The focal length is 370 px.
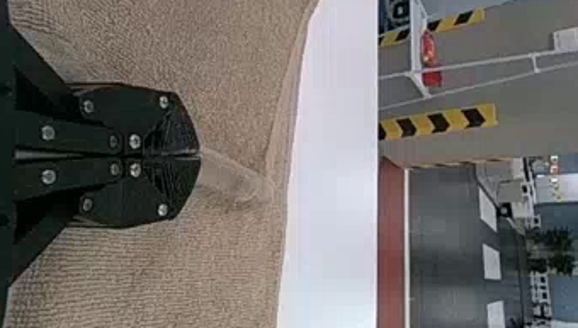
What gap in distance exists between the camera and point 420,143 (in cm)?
224.5

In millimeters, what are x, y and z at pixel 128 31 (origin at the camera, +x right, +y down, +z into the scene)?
(-81, -68, 193)

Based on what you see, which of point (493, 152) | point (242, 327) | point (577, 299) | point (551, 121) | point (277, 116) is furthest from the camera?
point (577, 299)

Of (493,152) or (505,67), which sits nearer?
(505,67)

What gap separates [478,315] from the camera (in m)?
4.720

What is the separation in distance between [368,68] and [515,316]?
30.800 feet

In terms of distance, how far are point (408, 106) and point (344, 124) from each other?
6.052ft

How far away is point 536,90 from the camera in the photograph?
5.628 feet

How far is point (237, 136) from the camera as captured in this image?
0.245m

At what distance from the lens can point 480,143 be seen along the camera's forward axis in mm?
2157

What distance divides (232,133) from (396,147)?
7.366 ft

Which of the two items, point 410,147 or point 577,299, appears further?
point 577,299

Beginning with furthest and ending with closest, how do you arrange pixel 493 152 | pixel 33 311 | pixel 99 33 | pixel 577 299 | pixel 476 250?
pixel 577 299 > pixel 476 250 > pixel 493 152 > pixel 99 33 > pixel 33 311

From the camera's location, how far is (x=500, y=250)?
7.024 m

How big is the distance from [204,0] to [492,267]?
7.006 m

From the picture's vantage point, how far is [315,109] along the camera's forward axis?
34.7cm

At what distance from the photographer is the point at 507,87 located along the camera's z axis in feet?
5.913

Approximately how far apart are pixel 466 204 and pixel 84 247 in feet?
17.571

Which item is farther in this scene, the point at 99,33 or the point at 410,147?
the point at 410,147

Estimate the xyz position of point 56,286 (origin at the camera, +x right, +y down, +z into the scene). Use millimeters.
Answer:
(-91, 48, 155)

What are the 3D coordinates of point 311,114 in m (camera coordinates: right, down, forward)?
(0.022, -0.046, 0.342)

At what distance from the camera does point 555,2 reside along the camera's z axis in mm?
1770

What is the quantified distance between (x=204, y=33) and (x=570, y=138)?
2.403m
